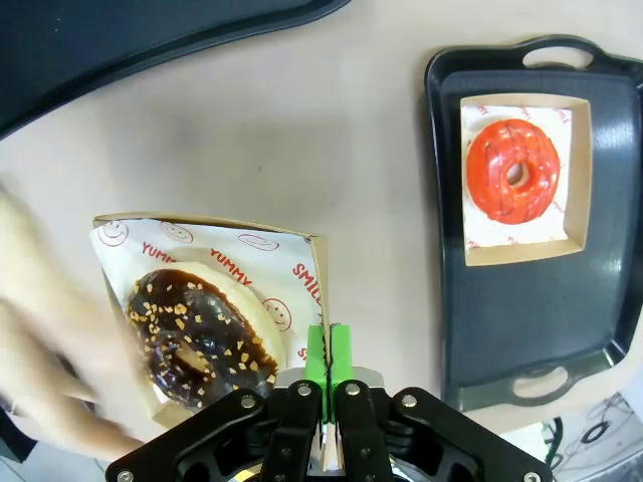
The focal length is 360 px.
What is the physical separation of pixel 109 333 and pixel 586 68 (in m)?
0.61

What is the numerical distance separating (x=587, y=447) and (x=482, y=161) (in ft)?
8.78

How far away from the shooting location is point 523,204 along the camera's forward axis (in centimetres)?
27.8

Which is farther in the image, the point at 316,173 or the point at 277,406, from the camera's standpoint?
the point at 316,173

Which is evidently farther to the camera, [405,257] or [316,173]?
[405,257]

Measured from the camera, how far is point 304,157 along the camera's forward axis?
30.9 centimetres

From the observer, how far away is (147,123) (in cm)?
29.7

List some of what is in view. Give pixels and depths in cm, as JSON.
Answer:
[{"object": "paper-lined cardboard box", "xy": [312, 271], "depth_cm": 14.9}, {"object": "red-glazed donut", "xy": [512, 171], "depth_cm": 27.1}, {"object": "black tray", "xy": [522, 302], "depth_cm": 35.3}, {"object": "dark chocolate donut", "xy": [199, 336], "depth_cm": 15.3}]

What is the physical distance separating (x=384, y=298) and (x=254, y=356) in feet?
0.74

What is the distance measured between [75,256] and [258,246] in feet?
1.08

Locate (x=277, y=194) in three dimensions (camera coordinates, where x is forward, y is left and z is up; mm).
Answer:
(322, 40, 50)

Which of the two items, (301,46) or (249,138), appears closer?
(301,46)

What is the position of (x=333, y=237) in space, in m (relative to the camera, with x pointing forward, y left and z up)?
(0.336, -0.010, 0.011)

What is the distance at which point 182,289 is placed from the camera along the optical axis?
0.15 meters

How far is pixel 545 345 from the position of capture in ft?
1.24

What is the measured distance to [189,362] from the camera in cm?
16.2

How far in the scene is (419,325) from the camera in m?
0.37

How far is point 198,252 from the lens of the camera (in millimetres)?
150
